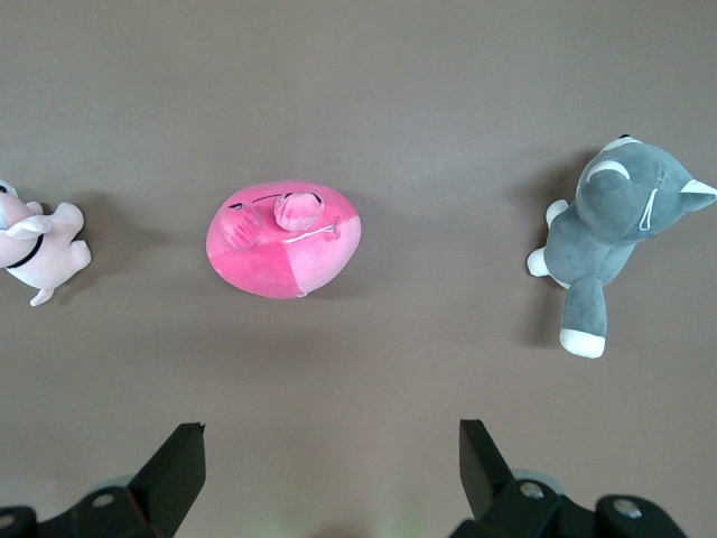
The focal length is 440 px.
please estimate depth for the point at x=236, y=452 66.8 cm
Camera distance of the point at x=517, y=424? 65.8 cm
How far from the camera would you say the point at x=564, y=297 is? 62.8 cm
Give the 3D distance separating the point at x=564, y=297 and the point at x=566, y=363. 10.1 cm
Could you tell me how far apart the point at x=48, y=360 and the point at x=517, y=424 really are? 71.7 cm
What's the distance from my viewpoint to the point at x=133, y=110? 59.7 cm
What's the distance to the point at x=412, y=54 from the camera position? 58.4 cm
